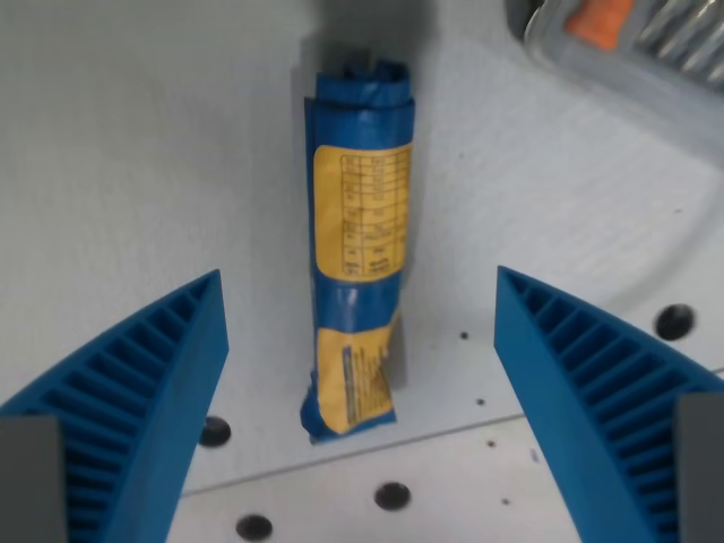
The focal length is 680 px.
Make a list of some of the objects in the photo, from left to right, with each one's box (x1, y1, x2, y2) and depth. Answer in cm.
- blue rolled plastic packet: [301, 61, 414, 440]; 22.1 cm
- clear plastic case: [524, 0, 724, 164]; 23.4 cm

